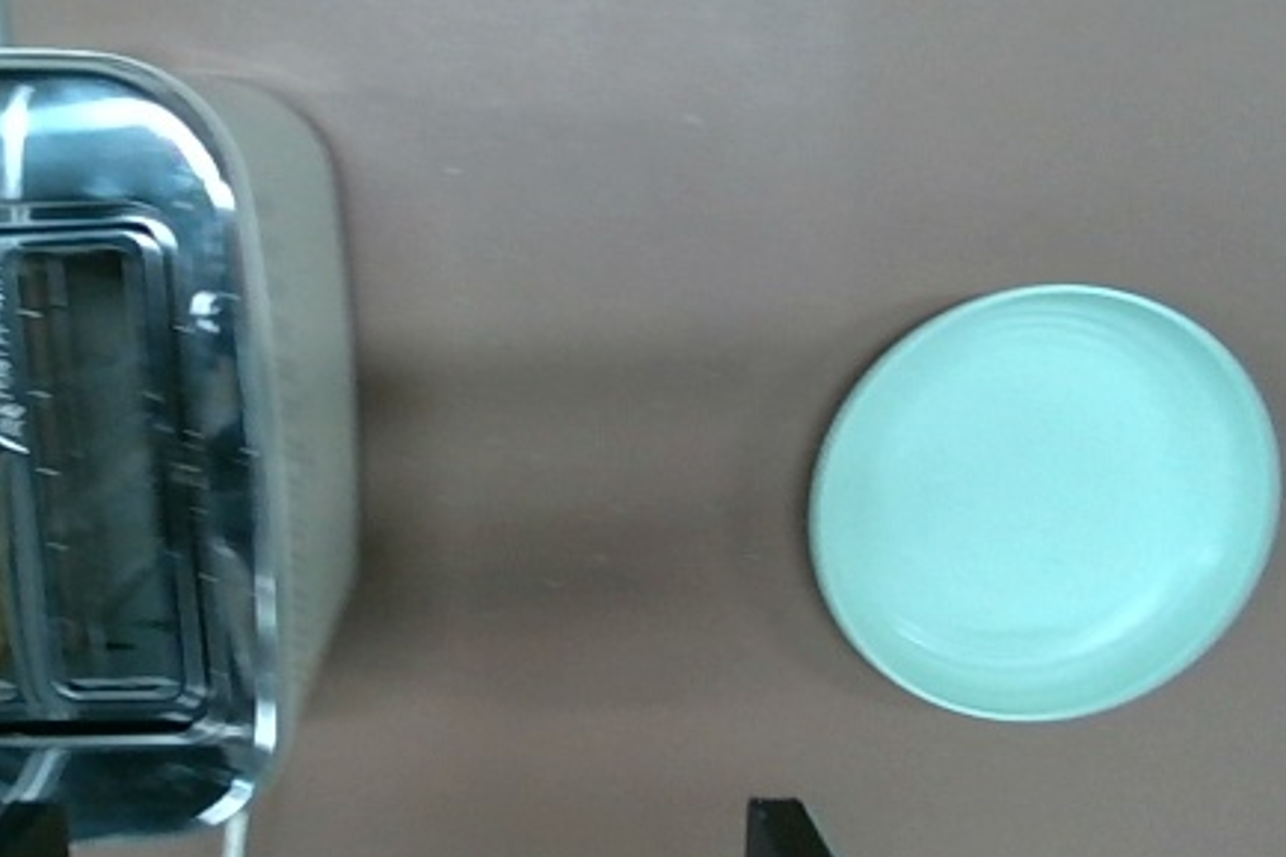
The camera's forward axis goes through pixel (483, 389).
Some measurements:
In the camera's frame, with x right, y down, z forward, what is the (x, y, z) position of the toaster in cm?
(-10.3, -4.7, 32.8)
